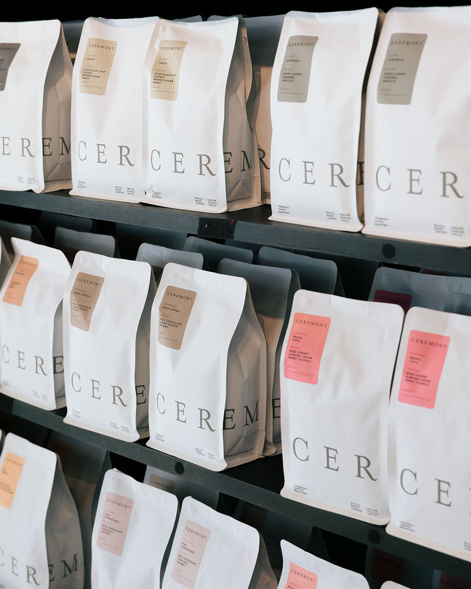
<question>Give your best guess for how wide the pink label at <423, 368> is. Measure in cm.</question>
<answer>about 4.0 cm</answer>
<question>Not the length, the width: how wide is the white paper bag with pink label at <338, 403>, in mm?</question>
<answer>about 117 mm</answer>
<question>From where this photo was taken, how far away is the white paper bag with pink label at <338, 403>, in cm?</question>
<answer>about 107.7 cm</answer>
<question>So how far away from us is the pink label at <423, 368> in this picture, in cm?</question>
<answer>about 102.4 cm</answer>
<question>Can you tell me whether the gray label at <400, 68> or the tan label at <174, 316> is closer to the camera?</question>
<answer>the gray label</answer>
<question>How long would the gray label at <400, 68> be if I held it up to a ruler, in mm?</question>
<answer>about 74 mm</answer>
